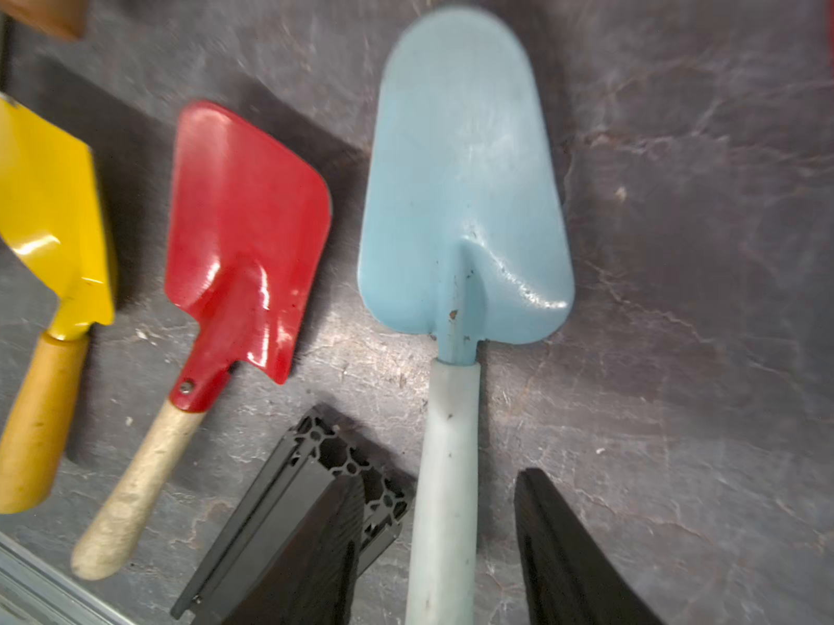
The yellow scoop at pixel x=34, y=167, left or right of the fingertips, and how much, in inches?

Left by 6.8 inches.

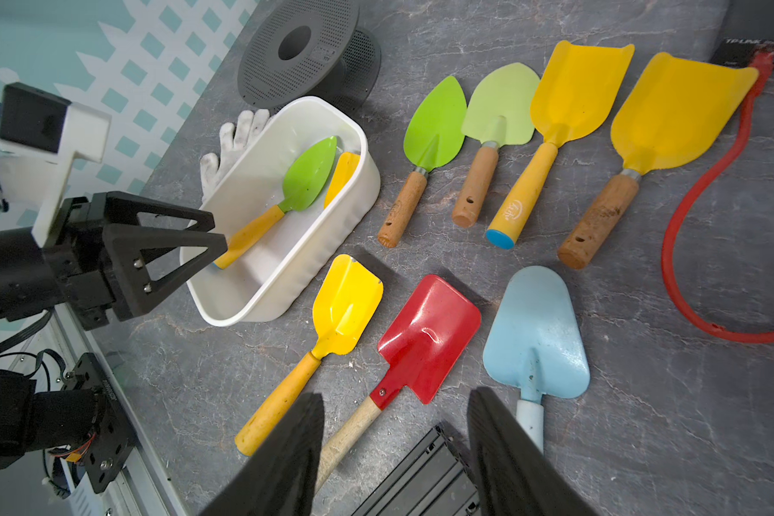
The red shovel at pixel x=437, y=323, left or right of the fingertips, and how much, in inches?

Right by 1.5 inches.

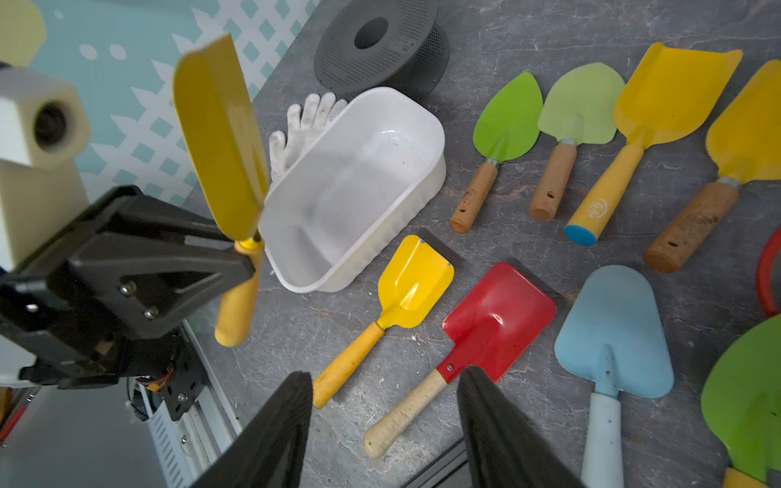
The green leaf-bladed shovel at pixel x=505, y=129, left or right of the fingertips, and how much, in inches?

Right by 5.5 inches.

